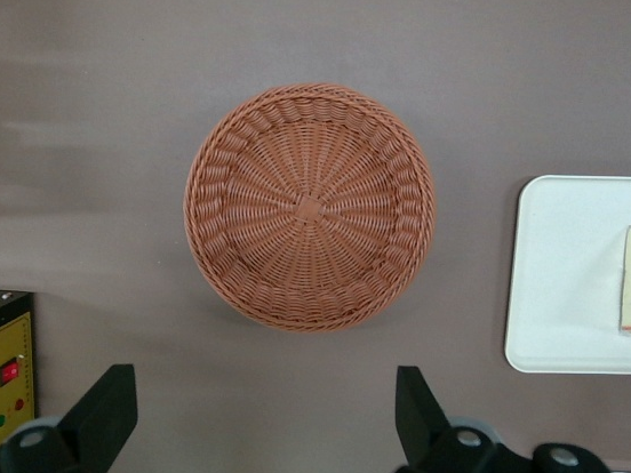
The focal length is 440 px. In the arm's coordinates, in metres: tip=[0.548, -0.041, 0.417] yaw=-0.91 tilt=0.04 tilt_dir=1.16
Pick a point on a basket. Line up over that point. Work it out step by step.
Basket: pixel (311, 205)
Where the gripper would land: (297, 231)
Gap right in the picture ≈ 0.017 m
Gap up in the picture ≈ 0.034 m
Picture right, in the arm's axes = (cos(yaw), sin(yaw)) = (cos(-0.91), sin(-0.91)) = (0.614, -0.790)
Picture up, in the arm's axes = (-sin(yaw), cos(yaw)) = (0.790, 0.614)
Move = gap right · picture right + gap up · picture up = 0.017 · (0.614, -0.790) + 0.034 · (0.790, 0.614) = (0.037, 0.007) m
Target = tip + move = (0.548, -0.041) + (0.037, 0.007) = (0.585, -0.034) m
Distance to move = √(0.037² + 0.007²) = 0.038 m
Lined up to begin with (within 0.02 m)? 0.038 ≥ 0.02, so no
